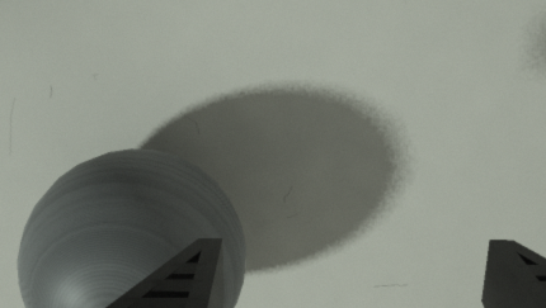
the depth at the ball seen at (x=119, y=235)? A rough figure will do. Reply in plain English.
About 6 in from the camera.
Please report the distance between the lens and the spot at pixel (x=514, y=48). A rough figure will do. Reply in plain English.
It's 7 in away.
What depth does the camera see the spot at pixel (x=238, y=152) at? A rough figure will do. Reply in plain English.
Close to 8 in.
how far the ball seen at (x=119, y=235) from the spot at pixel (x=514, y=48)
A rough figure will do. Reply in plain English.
About 4 in.
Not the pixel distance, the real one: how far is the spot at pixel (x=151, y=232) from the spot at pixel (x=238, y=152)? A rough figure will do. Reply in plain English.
Straight line: 2 in.
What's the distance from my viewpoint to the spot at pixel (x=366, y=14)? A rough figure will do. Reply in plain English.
About 7 in.
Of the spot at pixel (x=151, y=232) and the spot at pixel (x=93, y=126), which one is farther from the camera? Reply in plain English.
The spot at pixel (x=93, y=126) sits farther back.
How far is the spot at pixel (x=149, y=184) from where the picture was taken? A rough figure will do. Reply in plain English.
6 in from the camera.
